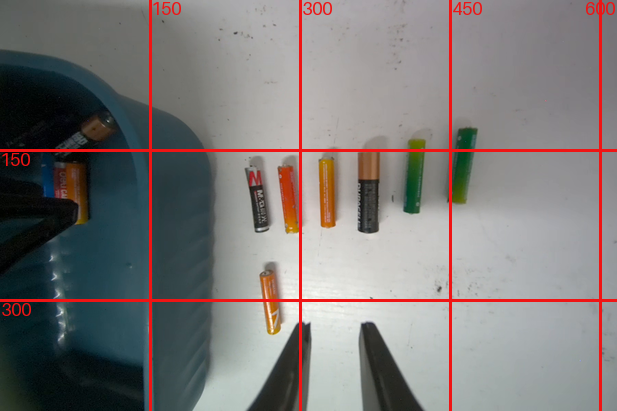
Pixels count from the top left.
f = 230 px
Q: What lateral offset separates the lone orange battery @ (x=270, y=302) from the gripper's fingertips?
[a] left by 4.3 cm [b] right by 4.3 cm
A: [a] left by 4.3 cm
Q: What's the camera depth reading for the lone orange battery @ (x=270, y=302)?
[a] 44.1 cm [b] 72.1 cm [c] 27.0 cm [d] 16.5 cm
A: [d] 16.5 cm
